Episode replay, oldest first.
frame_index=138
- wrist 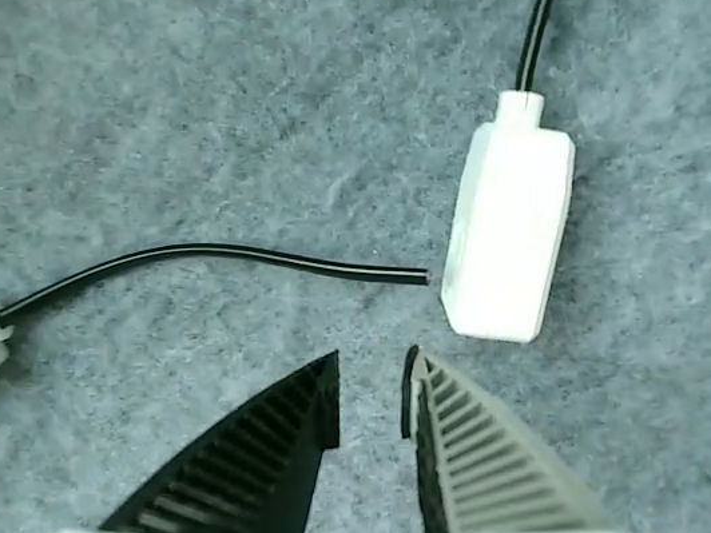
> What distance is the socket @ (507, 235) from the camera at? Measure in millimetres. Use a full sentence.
The picture puts the socket @ (507, 235) at a depth of 134 millimetres.
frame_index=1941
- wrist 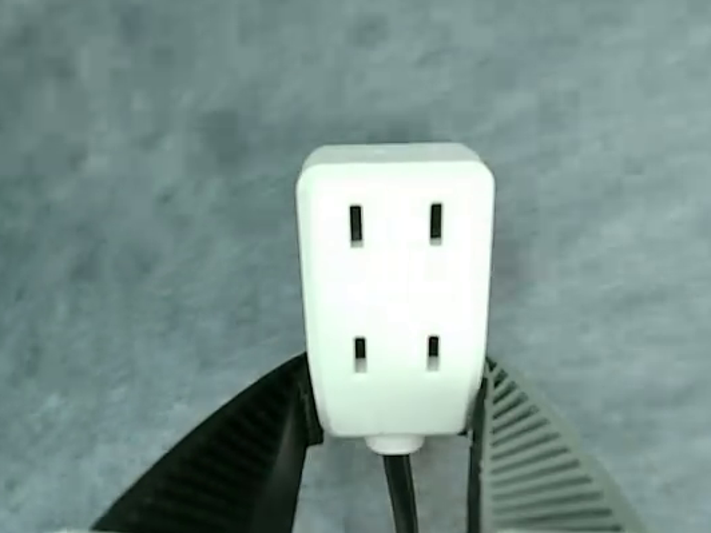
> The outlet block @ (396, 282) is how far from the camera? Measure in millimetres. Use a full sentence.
The range from the camera to the outlet block @ (396, 282) is 100 millimetres.
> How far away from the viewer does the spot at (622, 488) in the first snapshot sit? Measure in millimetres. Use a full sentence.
The z-distance from the camera to the spot at (622, 488) in the first snapshot is 186 millimetres.
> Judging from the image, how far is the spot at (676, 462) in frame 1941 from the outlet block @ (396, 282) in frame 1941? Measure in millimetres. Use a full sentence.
The segment joining the spot at (676, 462) in frame 1941 and the outlet block @ (396, 282) in frame 1941 has a length of 87 millimetres.
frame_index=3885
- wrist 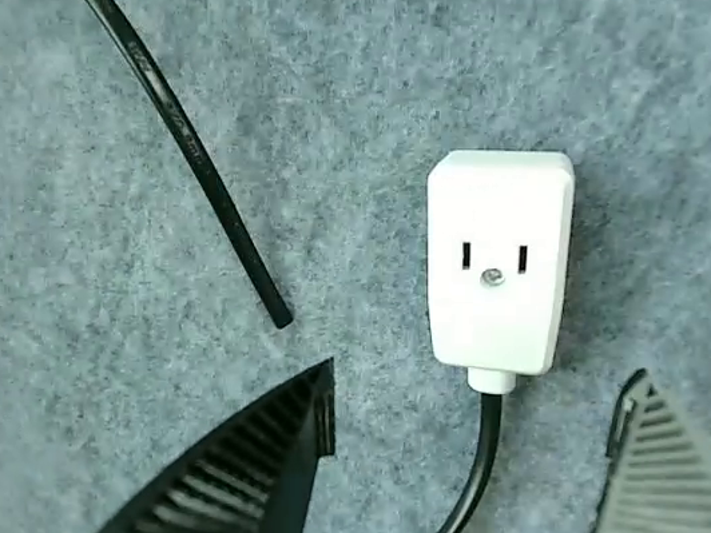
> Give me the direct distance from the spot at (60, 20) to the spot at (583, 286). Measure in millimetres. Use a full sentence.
The direct distance between the spot at (60, 20) and the spot at (583, 286) works out to 152 millimetres.
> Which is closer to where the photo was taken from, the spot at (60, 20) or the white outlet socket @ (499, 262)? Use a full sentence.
Weighing the spot at (60, 20) against the white outlet socket @ (499, 262) for camera distance, the nearer is the white outlet socket @ (499, 262).
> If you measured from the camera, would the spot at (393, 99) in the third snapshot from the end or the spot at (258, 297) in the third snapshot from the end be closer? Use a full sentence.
Of the spot at (393, 99) in the third snapshot from the end and the spot at (258, 297) in the third snapshot from the end, the one in front from the camera's view is the spot at (393, 99) in the third snapshot from the end.
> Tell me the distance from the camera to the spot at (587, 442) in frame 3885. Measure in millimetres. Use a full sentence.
The range from the camera to the spot at (587, 442) in frame 3885 is 155 millimetres.
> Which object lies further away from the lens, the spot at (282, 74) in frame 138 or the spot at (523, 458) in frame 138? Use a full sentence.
Between the spot at (282, 74) in frame 138 and the spot at (523, 458) in frame 138, the object deeper in the scene is the spot at (282, 74) in frame 138.
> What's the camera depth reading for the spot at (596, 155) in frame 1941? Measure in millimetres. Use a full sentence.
The distance between the lens and the spot at (596, 155) in frame 1941 is 108 millimetres.
